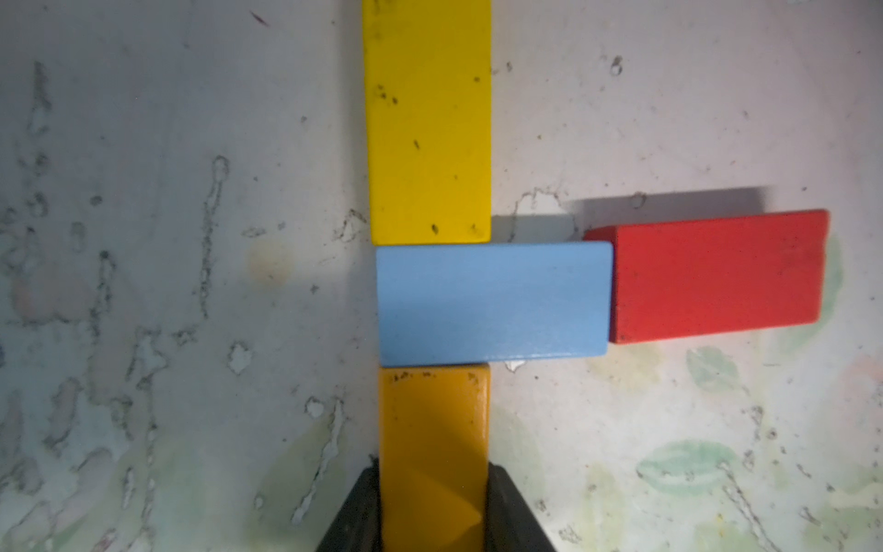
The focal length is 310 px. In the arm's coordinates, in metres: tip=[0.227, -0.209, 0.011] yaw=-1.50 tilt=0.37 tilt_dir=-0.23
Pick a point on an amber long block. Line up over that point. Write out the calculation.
Amber long block: pixel (433, 416)
Going straight down, the gripper lands at: (434, 464)
Error right in the picture ≈ -0.002 m
Error up in the picture ≈ 0.022 m
Picture right, in the arm's axes = (cos(yaw), sin(yaw)) = (cos(-1.50), sin(-1.50)) = (0.071, -0.997)
Picture up, in the arm's axes = (-sin(yaw), cos(yaw)) = (0.997, 0.071)
Move = error right × picture right + error up × picture up = -0.002 × (0.071, -0.997) + 0.022 × (0.997, 0.071) = (0.022, 0.004) m
New position = tip + move = (0.227, -0.209) + (0.022, 0.004) = (0.249, -0.205) m
Length of the move = √(0.022² + 0.004²) = 0.022 m
Lined up before moving (within 0.02 m)? 0.022 ≥ 0.02, so no
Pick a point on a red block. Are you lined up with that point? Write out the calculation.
Red block: pixel (716, 274)
Going straight down, the gripper lands at: (434, 464)
Error right in the picture ≈ 0.072 m
Error up in the picture ≈ 0.055 m
Picture right, in the arm's axes = (cos(yaw), sin(yaw)) = (cos(-1.50), sin(-1.50)) = (0.071, -0.997)
Picture up, in the arm's axes = (-sin(yaw), cos(yaw)) = (0.997, 0.071)
Move = error right × picture right + error up × picture up = 0.072 × (0.071, -0.997) + 0.055 × (0.997, 0.071) = (0.060, -0.068) m
New position = tip + move = (0.227, -0.209) + (0.060, -0.068) = (0.287, -0.277) m
Length of the move = √(0.060² + (-0.068)²) = 0.091 m
Lined up (within 0.02 m)? 0.091 ≥ 0.02, so no
